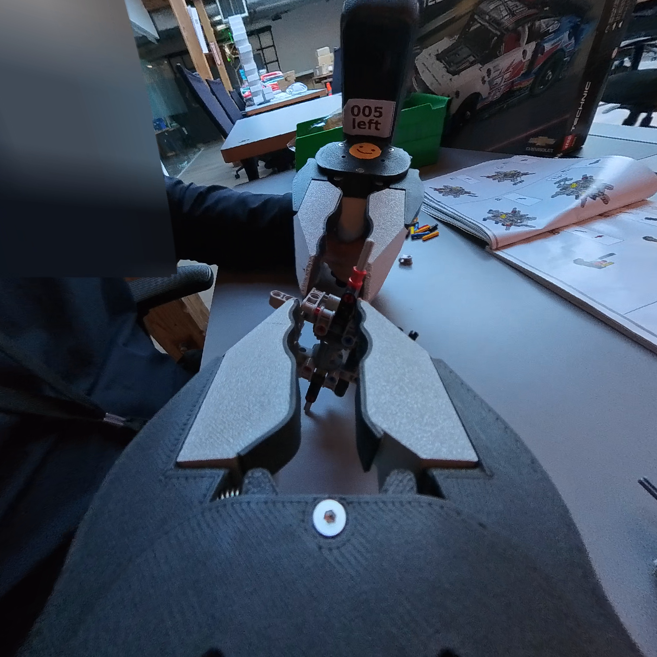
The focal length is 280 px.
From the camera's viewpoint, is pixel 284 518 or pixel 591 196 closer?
pixel 284 518

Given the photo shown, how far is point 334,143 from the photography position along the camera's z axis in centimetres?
23.0

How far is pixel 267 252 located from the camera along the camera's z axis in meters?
0.356

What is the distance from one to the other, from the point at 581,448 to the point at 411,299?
0.548ft

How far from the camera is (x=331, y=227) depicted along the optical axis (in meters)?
0.193

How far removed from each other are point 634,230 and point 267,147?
764 millimetres

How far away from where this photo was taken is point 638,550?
123mm

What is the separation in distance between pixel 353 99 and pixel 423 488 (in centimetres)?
24.5

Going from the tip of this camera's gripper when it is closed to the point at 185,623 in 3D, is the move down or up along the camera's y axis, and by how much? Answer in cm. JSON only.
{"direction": "down", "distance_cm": 5.5}

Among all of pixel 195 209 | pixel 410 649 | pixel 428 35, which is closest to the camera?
pixel 410 649

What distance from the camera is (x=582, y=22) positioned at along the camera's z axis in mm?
364

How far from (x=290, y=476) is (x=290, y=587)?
149mm

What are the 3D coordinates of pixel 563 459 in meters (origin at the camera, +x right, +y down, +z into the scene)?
(0.132, 0.073, 0.154)

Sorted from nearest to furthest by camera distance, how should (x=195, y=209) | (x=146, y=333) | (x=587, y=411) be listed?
(x=587, y=411) → (x=195, y=209) → (x=146, y=333)

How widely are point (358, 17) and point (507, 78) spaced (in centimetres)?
48.8

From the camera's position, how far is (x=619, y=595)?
115 millimetres

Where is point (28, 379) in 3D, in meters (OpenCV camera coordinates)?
(-0.197, 0.034, 0.181)

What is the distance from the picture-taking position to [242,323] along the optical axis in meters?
0.306

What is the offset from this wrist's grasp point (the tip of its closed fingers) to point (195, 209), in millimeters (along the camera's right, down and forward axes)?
(-168, -137, 196)

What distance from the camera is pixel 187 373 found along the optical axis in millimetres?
334

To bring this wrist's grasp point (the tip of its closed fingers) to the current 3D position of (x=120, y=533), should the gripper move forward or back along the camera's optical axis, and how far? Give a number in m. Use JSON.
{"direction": "back", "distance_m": 0.102}

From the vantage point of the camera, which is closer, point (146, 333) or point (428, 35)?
point (146, 333)

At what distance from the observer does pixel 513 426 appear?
0.564ft

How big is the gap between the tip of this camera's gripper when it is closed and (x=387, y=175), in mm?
118

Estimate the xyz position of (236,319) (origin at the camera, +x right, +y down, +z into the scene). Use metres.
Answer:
(-0.104, -0.010, 0.313)

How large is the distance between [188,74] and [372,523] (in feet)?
4.749

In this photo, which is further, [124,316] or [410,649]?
[124,316]
